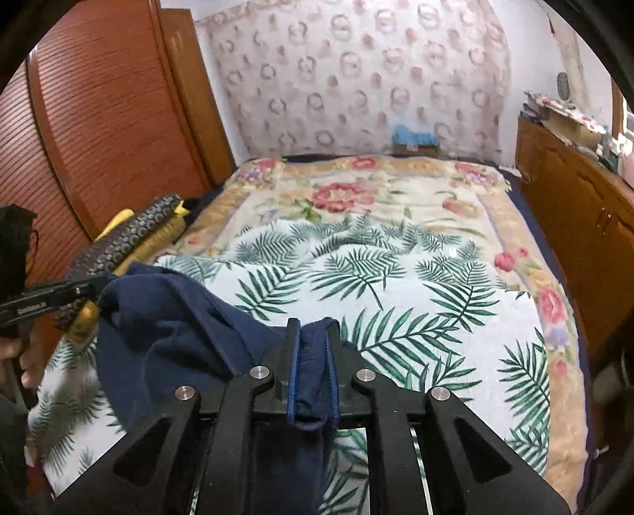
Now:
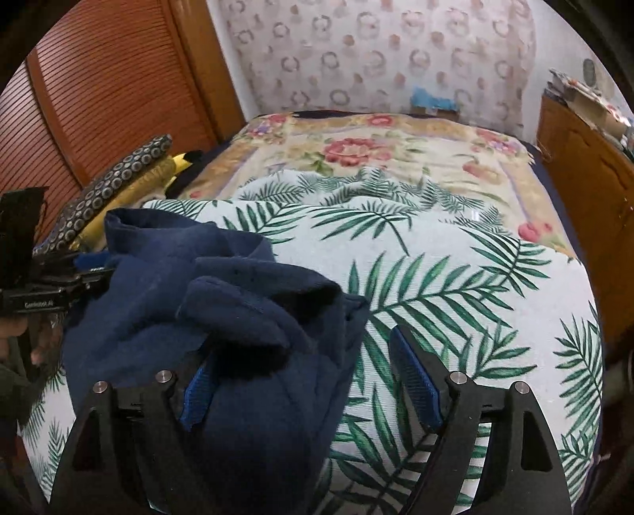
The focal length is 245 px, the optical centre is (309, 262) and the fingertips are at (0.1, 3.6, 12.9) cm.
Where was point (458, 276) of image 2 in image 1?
[419, 322]
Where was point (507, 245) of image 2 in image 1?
[461, 293]
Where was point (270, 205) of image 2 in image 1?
[276, 270]
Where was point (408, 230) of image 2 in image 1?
[382, 290]
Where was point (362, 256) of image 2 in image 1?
[349, 312]
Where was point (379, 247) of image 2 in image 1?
[361, 304]
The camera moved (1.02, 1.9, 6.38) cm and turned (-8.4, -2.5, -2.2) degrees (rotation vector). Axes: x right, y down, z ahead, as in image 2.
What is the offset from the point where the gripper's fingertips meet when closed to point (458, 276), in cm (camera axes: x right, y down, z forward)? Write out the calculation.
Match in image 1: (419, 322)
Lens distortion: too large to triangulate
Estimated depth ≈ 13.2 cm
Right of the camera ≈ 9.3 cm
Down from the camera ≈ 0.8 cm
Offset = (right, down, depth) - fingertips = (9.3, 0.8, 13.2) - (0.1, 3.6, 12.9) = (9.2, -2.8, 0.3) cm
If I closed now, would that point be between the fingertips? no
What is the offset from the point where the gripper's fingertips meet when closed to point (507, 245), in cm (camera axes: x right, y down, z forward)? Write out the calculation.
Match in image 1: (461, 293)
Lens distortion: too large to triangulate
Estimated depth ≈ 13.4 cm
Right of the camera ≈ 14.4 cm
Down from the camera ≈ -1.3 cm
Offset = (right, down, depth) - fingertips = (14.4, -1.3, 13.4) - (0.1, 3.6, 12.9) = (14.3, -4.9, 0.5) cm
If I closed now, would that point be between the fingertips? no
